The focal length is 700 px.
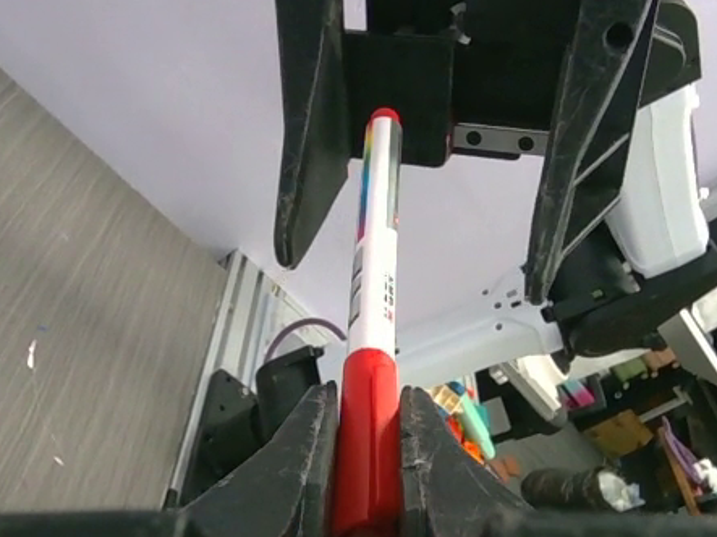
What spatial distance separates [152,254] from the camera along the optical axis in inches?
29.40

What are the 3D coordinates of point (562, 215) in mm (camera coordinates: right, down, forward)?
(59, -15, 201)

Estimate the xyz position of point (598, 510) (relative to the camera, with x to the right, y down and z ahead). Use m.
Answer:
(1.138, 1.147, 3.216)

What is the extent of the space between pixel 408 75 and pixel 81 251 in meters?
0.49

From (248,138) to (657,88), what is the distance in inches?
21.23

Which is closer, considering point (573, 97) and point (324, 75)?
point (573, 97)

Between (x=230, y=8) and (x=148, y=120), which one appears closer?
(x=230, y=8)

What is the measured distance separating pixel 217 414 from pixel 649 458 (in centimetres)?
393.2

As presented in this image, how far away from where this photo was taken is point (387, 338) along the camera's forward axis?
0.471 ft

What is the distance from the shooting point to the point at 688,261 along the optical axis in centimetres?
49.1

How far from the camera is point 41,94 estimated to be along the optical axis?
74.1 centimetres

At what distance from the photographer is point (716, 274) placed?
48.9 cm

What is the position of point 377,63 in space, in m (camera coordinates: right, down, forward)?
(0.007, -0.073, 0.256)

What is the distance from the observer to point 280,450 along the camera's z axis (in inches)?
3.98

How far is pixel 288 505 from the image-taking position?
80 millimetres

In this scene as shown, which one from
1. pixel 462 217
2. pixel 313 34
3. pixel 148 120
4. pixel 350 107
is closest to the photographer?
pixel 313 34

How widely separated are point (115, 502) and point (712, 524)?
56.9 centimetres

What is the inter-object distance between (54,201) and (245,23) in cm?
25.8

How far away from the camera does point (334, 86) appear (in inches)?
9.51

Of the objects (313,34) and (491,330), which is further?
(491,330)

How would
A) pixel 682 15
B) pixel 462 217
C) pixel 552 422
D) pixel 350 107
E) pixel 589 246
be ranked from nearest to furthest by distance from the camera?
pixel 350 107, pixel 682 15, pixel 589 246, pixel 462 217, pixel 552 422

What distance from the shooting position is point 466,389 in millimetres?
1133

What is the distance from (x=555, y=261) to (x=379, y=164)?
0.06 meters
